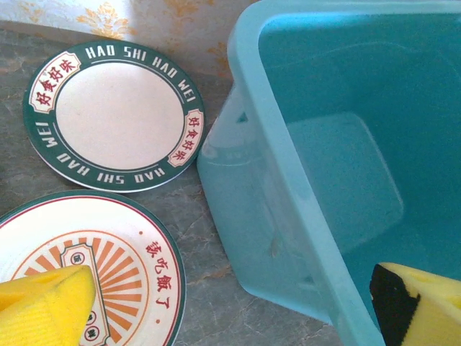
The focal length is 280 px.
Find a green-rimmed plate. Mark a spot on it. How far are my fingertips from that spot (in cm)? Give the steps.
Where the fingertips would meet: pixel (230, 278), depth ≈ 9.4 cm
Green-rimmed plate: pixel (115, 115), depth ≈ 31.1 cm
Forward = object depth - fingertip depth = 31.1 - 9.4 = 21.7 cm
Right of the fingertips ≈ -12.4 cm
Down from the fingertips ≈ -9.8 cm
Total distance = sqrt(forward^2 + right^2 + down^2) = sqrt(21.7^2 + (-12.4)^2 + (-9.8)^2) = 26.8 cm
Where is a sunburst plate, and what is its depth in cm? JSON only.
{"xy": [108, 251], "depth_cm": 26.5}
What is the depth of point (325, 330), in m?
0.315
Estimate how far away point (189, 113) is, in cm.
33.3
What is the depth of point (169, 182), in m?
0.309
